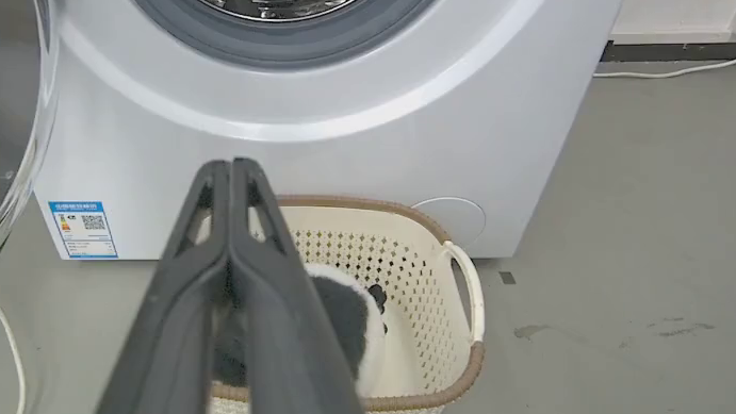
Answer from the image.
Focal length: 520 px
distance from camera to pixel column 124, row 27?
It's about 453 mm away.
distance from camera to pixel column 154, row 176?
It's about 565 mm away.
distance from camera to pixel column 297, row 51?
It's about 504 mm away.
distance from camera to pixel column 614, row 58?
It's about 1199 mm away.
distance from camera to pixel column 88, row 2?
It's about 429 mm away.
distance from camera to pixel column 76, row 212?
It's about 587 mm away.
